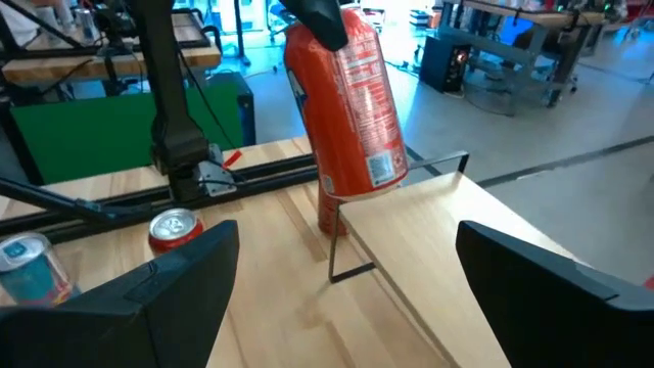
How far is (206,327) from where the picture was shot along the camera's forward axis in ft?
0.272

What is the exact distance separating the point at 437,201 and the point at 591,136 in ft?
10.400

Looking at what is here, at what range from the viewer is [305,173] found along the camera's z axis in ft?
2.282

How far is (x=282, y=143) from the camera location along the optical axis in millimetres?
818

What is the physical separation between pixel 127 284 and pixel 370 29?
0.632 feet

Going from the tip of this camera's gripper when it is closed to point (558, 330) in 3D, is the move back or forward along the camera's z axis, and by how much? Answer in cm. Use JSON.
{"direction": "back", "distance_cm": 4.1}

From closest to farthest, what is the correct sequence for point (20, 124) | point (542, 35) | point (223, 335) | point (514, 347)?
1. point (514, 347)
2. point (223, 335)
3. point (20, 124)
4. point (542, 35)

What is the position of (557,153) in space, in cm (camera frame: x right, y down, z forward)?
(176.7, -21.3, 251.6)

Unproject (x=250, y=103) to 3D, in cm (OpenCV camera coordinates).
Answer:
(-44.0, -46.2, 197.5)

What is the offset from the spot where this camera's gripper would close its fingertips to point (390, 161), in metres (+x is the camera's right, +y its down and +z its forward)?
(0.033, -0.032, 0.111)

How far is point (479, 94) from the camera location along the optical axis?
3.333 m

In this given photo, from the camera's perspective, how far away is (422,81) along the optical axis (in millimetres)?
3706

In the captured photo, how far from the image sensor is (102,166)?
4.752 ft

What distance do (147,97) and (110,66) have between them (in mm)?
165

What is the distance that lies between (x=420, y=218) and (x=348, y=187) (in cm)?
20.2

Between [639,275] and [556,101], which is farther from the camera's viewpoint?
[556,101]

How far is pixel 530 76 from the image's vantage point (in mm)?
2919

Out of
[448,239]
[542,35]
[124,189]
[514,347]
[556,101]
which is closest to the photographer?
[514,347]

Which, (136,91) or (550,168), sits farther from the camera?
(550,168)

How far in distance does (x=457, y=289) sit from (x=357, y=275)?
0.209m

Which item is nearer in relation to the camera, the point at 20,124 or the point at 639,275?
the point at 20,124

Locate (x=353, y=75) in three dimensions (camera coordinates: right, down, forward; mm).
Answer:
(17, -64, 201)

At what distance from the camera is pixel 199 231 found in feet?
1.361

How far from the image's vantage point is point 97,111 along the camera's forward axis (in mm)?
1340

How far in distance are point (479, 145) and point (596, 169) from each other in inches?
31.22

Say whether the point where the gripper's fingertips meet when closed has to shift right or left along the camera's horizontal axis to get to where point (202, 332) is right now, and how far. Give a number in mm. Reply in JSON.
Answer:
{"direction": "left", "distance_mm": 40}

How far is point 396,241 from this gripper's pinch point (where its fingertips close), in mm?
265
